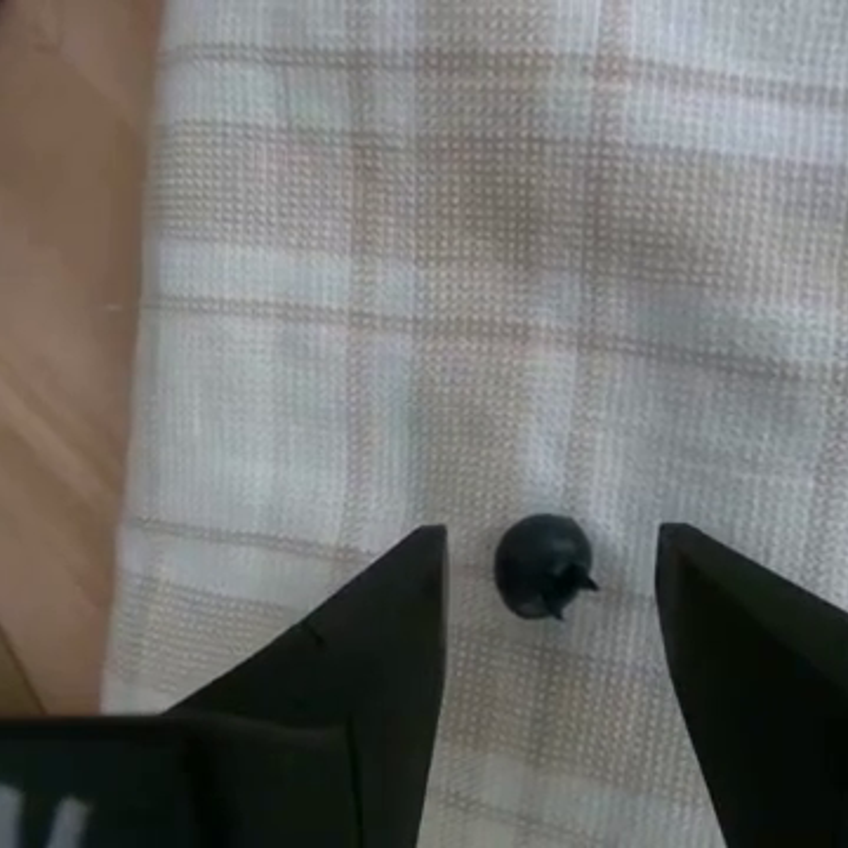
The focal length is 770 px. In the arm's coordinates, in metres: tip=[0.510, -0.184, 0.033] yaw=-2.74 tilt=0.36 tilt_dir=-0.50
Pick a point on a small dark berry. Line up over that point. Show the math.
Small dark berry: pixel (542, 568)
Where the gripper would land: (567, 551)
Gap right in the image ~ -0.004 m
Gap up in the image ~ -0.002 m
Image right, in the arm's axes = (cos(yaw), sin(yaw)) = (cos(-2.74), sin(-2.74)) = (-0.920, -0.391)
Image up, in the arm's axes = (-sin(yaw), cos(yaw)) = (0.391, -0.920)
Move = gap right * image right + gap up * image up = -0.004 * (-0.920, -0.391) + (-0.002) * (0.391, -0.920) = (0.003, 0.003) m
New position = tip + move = (0.510, -0.184) + (0.003, 0.003) = (0.513, -0.181) m
Distance to move = sqrt(0.003**2 + 0.003**2) = 0.004 m
Lined up before moving (within 0.02 m)? 0.004 < 0.02, so yes
